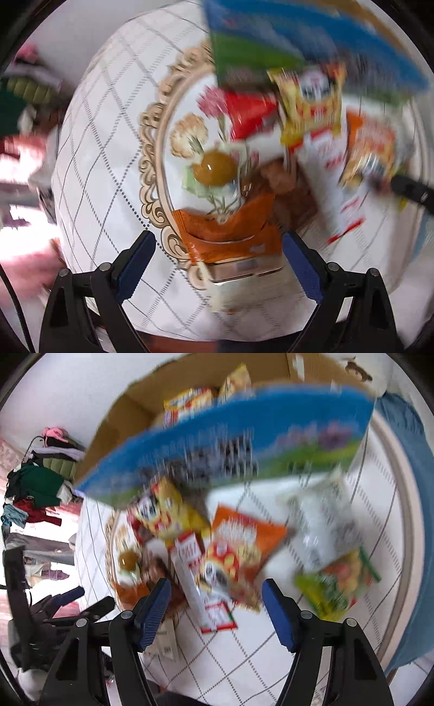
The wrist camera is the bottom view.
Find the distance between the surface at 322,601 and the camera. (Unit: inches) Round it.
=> approximately 5 in
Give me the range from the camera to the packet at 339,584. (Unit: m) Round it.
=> approximately 0.13 m
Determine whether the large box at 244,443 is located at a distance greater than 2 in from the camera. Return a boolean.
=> true
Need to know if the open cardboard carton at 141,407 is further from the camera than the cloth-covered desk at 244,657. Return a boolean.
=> true
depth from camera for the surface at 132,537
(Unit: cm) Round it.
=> approximately 27 cm
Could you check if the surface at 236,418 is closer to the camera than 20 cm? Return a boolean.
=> true
